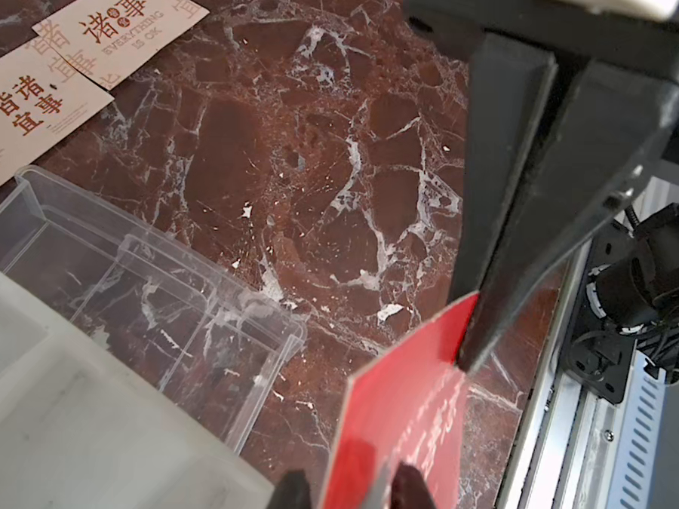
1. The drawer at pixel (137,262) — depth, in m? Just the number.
0.430
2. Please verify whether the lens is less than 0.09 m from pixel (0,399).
No.
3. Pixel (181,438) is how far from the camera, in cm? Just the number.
18.9
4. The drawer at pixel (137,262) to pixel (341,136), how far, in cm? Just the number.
23.7
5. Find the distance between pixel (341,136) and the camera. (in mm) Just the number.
539
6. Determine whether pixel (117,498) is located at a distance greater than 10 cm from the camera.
Yes.
